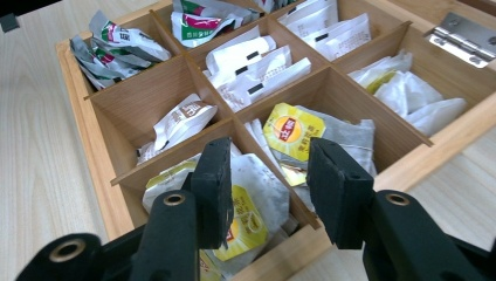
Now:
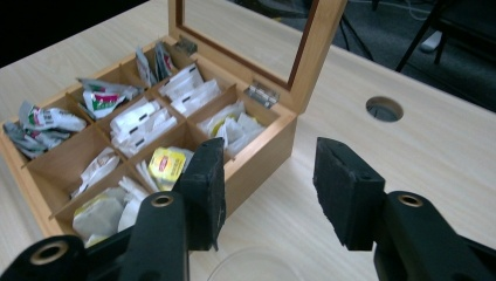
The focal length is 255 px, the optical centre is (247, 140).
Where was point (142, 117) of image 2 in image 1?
[250, 56]
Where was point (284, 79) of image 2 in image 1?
out of view
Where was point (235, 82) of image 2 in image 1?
[409, 19]
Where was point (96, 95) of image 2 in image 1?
[188, 18]
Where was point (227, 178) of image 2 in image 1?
[419, 177]
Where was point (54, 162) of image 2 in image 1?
[125, 99]
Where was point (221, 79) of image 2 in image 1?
[382, 12]
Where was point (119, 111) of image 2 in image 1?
[219, 43]
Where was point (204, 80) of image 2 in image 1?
[339, 18]
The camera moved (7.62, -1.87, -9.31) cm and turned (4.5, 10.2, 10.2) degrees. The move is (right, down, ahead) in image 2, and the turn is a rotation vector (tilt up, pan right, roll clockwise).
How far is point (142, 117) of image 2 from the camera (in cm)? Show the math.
Match in image 1: (250, 56)
Lens distortion: small
Without the rotation = (250, 56) rotated by (-4.5, -10.2, -10.2) degrees = (192, 81)
Parallax in x = 192 - 142 = 50 px
Pixels from centre = 192 - 247 = -55 px
Depth = (focal length * move right - pixels from centre * move ahead) / parallax = (255 * 7.62 - (-55) * (-9.31)) / 50 = (1943.1 - 512.05) / 50 = 1431.05 / 50 = 28.6 cm
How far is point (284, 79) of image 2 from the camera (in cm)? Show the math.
Match in image 1: out of view, so can't triangulate
Depth by eye: about 26.3 cm
